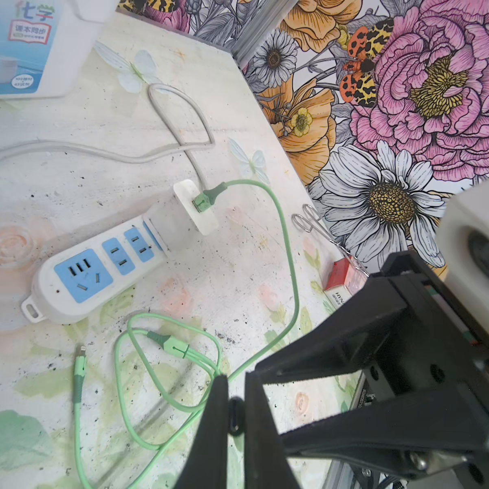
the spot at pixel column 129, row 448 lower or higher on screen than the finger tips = lower
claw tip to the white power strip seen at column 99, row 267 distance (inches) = 7.6
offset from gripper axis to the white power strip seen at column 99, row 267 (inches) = left by 4.8, then down by 1.7
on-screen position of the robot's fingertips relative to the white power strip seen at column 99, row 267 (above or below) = below
